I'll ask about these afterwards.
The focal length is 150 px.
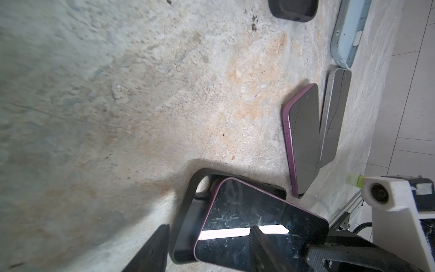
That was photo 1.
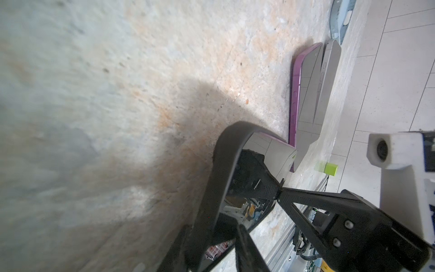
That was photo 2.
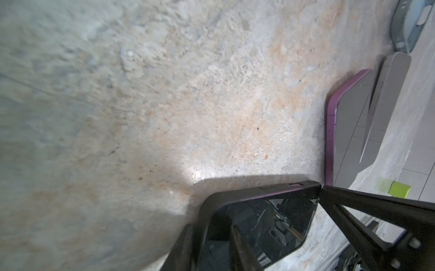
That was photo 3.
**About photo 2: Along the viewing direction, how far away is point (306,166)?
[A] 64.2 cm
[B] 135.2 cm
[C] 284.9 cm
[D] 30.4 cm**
D

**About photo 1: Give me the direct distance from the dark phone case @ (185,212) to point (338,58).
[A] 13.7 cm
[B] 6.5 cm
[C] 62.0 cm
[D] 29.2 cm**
D

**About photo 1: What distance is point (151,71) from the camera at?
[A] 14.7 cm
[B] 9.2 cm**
B

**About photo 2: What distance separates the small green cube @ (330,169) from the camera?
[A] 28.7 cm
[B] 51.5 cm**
B

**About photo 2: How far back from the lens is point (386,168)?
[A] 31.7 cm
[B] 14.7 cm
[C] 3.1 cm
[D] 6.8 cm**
B

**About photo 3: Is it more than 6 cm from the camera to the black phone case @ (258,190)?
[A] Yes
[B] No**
A

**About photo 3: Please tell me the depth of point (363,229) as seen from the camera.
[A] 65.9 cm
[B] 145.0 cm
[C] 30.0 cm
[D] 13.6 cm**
D

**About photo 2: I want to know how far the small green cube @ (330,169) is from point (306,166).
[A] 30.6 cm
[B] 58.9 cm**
A

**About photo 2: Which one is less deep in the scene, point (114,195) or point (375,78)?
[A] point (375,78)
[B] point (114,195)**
B

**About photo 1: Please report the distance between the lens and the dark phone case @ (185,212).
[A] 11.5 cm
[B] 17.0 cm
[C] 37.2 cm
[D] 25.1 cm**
A

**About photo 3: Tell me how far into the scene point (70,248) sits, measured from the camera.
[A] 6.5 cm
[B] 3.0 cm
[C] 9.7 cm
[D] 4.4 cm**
A

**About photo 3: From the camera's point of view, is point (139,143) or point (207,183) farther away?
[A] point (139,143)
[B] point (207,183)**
B

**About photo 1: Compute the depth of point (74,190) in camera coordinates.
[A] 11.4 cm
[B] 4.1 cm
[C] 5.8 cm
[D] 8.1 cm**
D

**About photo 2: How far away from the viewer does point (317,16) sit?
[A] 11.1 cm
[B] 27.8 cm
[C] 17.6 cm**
C

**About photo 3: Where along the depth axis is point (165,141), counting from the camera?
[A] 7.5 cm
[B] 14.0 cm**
A

